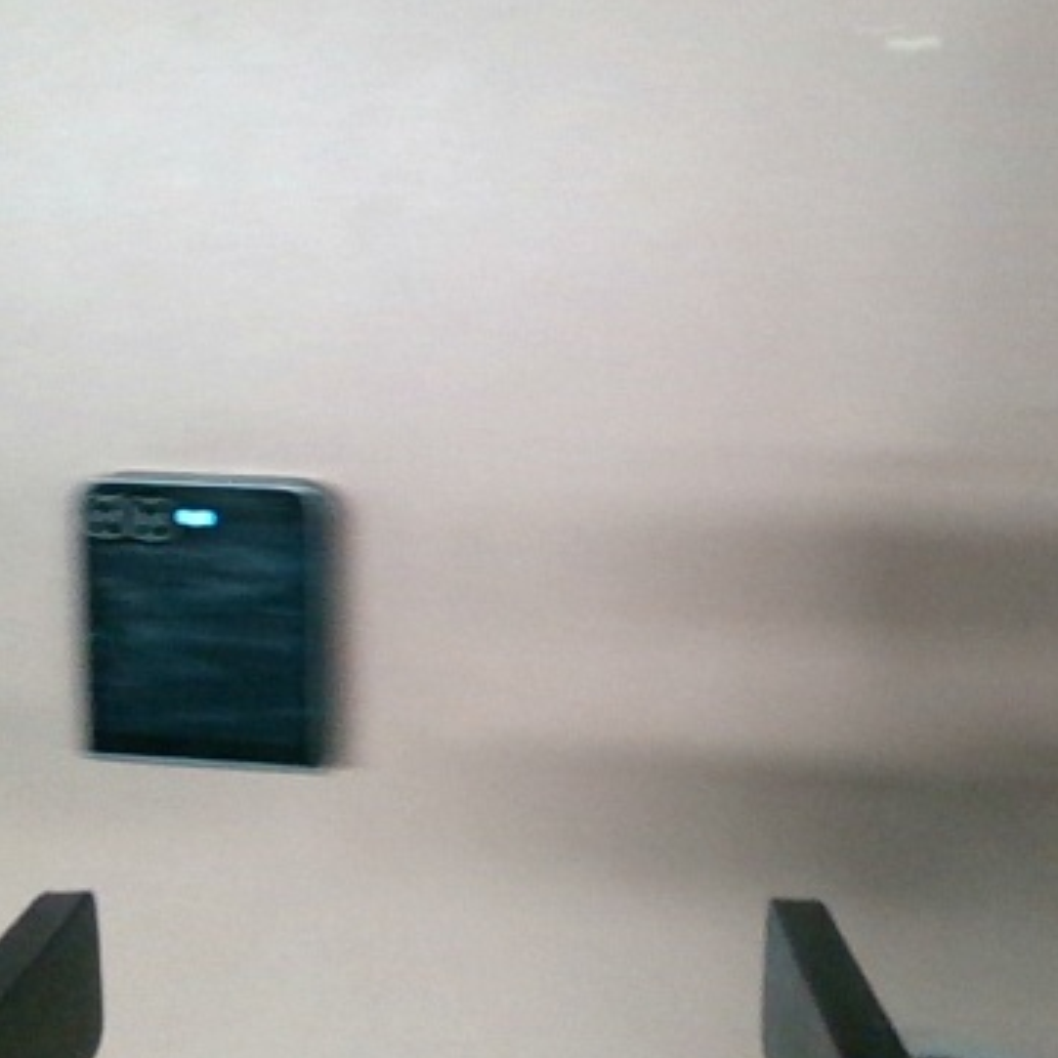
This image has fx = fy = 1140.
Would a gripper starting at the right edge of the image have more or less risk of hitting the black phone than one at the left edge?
less

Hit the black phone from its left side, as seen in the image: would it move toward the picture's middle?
yes

